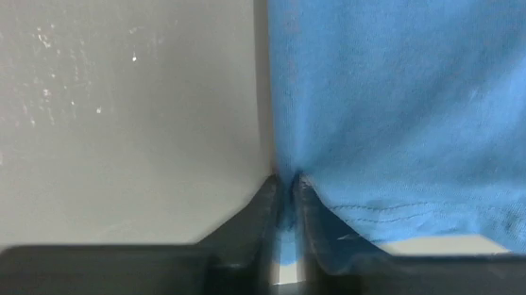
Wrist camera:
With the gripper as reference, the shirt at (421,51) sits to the right.
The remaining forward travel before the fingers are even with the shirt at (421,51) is 3.0 centimeters.
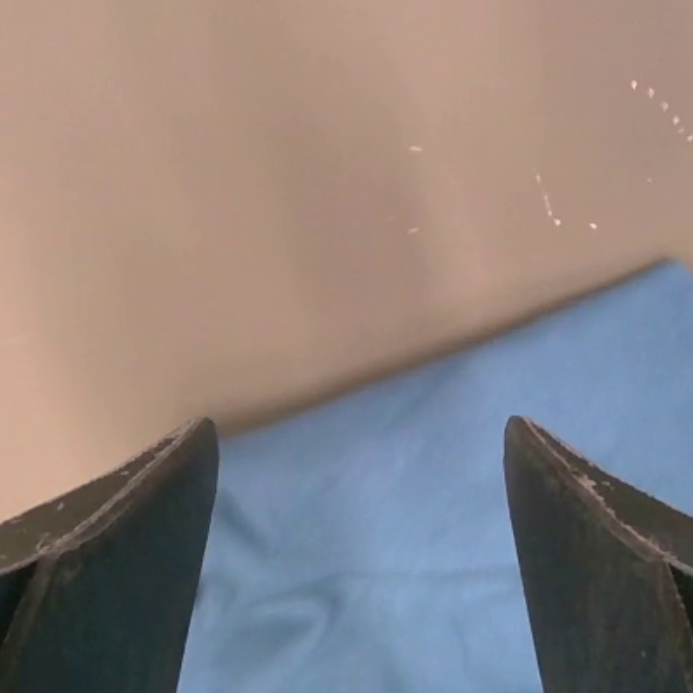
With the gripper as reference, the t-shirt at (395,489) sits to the right.
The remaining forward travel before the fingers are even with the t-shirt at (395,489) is 3.9 centimeters.
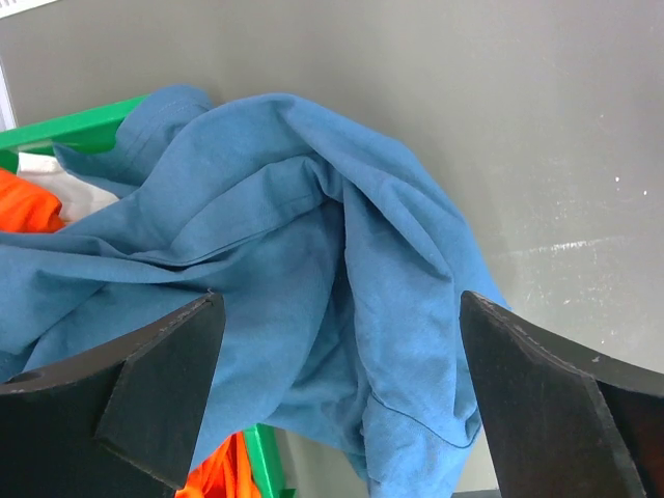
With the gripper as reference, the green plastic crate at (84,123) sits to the left.
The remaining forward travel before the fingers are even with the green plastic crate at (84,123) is 14.6 centimeters.
